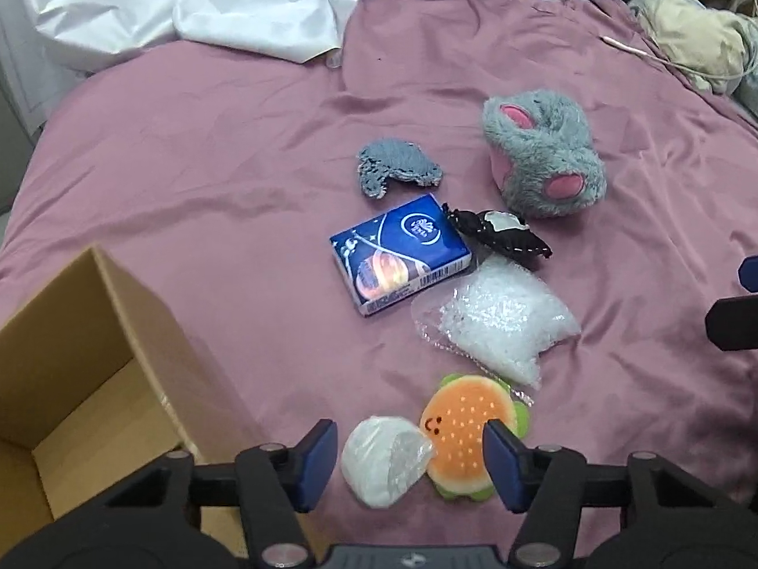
Operator: Sweeping your gaze up the frame from its lower edge, which would you notice first, the burger plush or the blue tissue pack?
Robot: the burger plush
Operator: Suppose the robot wants the cardboard box @ 92,382 to leave its view as fast as possible. Should it rotate the camera left or right?
Robot: right
